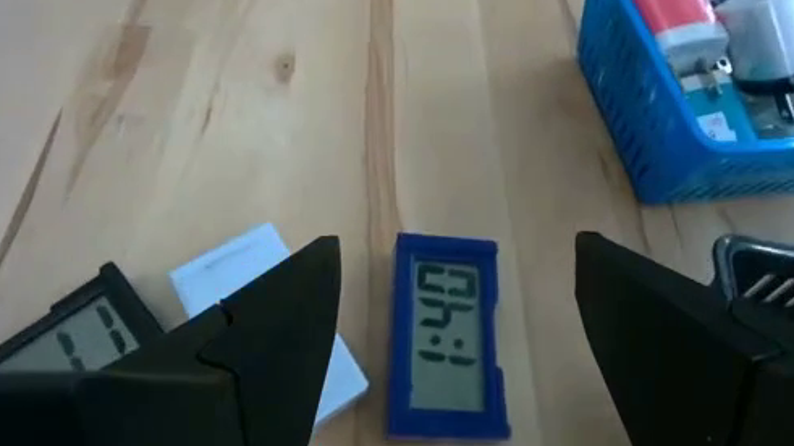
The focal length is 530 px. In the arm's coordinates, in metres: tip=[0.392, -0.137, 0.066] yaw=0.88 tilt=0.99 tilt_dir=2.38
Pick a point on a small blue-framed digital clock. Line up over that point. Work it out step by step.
Small blue-framed digital clock: at (447, 335)
Spot straight below the gripper: (434, 357)
Error right in the picture: about 0.004 m
Error up in the picture: about 0.007 m
Picture right, in the arm's axes = (cos(yaw), sin(yaw)) = (cos(0.88), sin(0.88)) = (0.637, 0.771)
Picture up, in the arm's axes = (-sin(yaw), cos(yaw)) = (-0.771, 0.637)
Move = error right * picture right + error up * picture up = 0.004 * (0.637, 0.771) + 0.007 * (-0.771, 0.637) = (-0.003, 0.008) m
Target = tip + move = (0.392, -0.137) + (-0.003, 0.008) = (0.389, -0.129) m
Distance to move = sqrt((-0.003)^2 + 0.008^2) = 0.009 m
Already lined up (within 0.02 m)? 0.009 < 0.02, so yes
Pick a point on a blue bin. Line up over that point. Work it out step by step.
Blue bin: at (746, 65)
Spot straight below the gripper: (434, 357)
Error right in the picture: about 0.108 m
Error up in the picture: about 0.092 m
Picture right, in the arm's axes = (cos(yaw), sin(yaw)) = (cos(0.88), sin(0.88)) = (0.637, 0.771)
Picture up, in the arm's axes = (-sin(yaw), cos(yaw)) = (-0.771, 0.637)
Move = error right * picture right + error up * picture up = 0.108 * (0.637, 0.771) + 0.092 * (-0.771, 0.637) = (-0.002, 0.142) m
Target = tip + move = (0.392, -0.137) + (-0.002, 0.142) = (0.390, 0.005) m
Distance to move = sqrt((-0.002)^2 + 0.142^2) = 0.142 m
Already lined up (within 0.02 m)? 0.142 >= 0.02, so no
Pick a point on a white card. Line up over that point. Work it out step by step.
White card: at (230, 269)
Spot straight below the gripper: (434, 357)
Error right in the picture: about -0.063 m
Error up in the picture: about 0.023 m
Picture right, in the arm's axes = (cos(yaw), sin(yaw)) = (cos(0.88), sin(0.88)) = (0.637, 0.771)
Picture up, in the arm's axes = (-sin(yaw), cos(yaw)) = (-0.771, 0.637)
Move = error right * picture right + error up * picture up = -0.063 * (0.637, 0.771) + 0.023 * (-0.771, 0.637) = (-0.058, -0.034) m
Target = tip + move = (0.392, -0.137) + (-0.058, -0.034) = (0.334, -0.171) m
Distance to move = sqrt((-0.058)^2 + (-0.034)^2) = 0.067 m
Already lined up (within 0.02 m)? 0.067 >= 0.02, so no
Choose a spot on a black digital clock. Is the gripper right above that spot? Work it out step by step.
Black digital clock: at (75, 332)
Spot straight below the gripper: (434, 357)
Error right in the picture: about -0.104 m
Error up in the picture: about 0.003 m
Picture right, in the arm's axes = (cos(yaw), sin(yaw)) = (cos(0.88), sin(0.88)) = (0.637, 0.771)
Picture up, in the arm's axes = (-sin(yaw), cos(yaw)) = (-0.771, 0.637)
Move = error right * picture right + error up * picture up = -0.104 * (0.637, 0.771) + 0.003 * (-0.771, 0.637) = (-0.069, -0.078) m
Target = tip + move = (0.392, -0.137) + (-0.069, -0.078) = (0.323, -0.215) m
Distance to move = sqrt((-0.069)^2 + (-0.078)^2) = 0.104 m
Lined up (within 0.02 m)? 0.104 >= 0.02, so no
